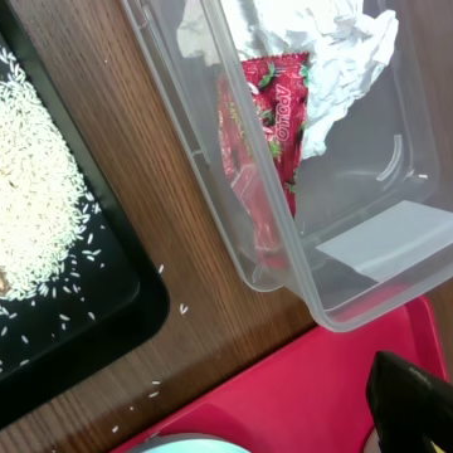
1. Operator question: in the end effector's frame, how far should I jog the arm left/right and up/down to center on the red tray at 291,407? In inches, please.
The in-plane displacement from the gripper axis to the red tray at 291,407 amounts to 3.9 inches to the right and 8.5 inches down.
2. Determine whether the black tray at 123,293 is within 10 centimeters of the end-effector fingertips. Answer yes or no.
no
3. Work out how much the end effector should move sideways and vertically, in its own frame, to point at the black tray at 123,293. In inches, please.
You'd move 1.4 inches to the left and 3.6 inches down.
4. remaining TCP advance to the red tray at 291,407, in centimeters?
17.3 centimeters.
